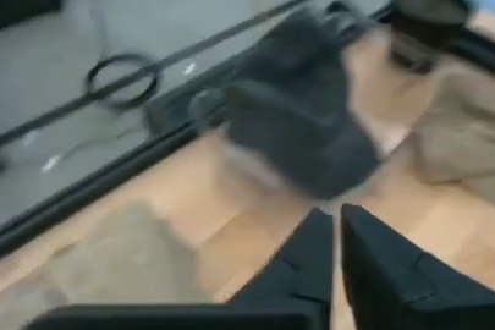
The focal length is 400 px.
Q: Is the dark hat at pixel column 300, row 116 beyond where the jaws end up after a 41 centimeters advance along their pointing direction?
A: no
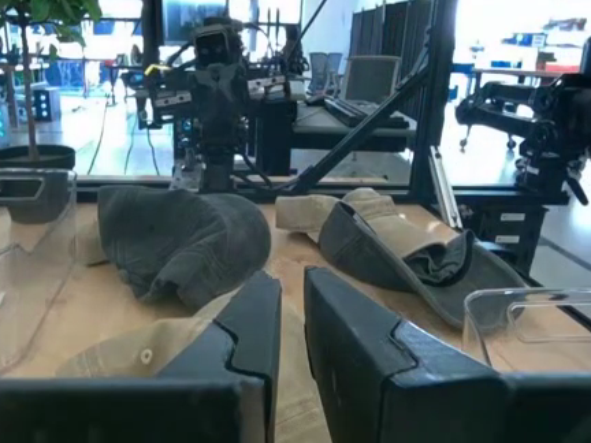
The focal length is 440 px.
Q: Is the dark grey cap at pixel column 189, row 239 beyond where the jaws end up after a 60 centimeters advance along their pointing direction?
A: no
